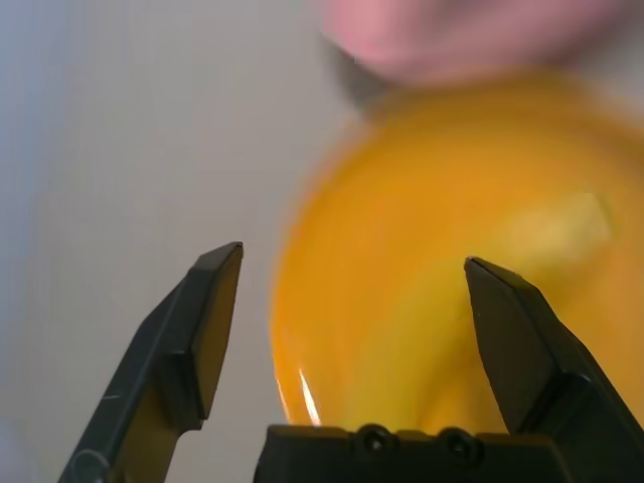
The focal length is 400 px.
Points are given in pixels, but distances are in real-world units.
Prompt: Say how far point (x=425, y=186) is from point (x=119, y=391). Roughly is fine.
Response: ~6 inches

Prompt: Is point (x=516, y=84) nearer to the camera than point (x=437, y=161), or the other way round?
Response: point (x=516, y=84)

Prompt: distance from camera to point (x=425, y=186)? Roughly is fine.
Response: ~7 inches

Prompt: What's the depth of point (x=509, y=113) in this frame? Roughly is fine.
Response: ~6 inches

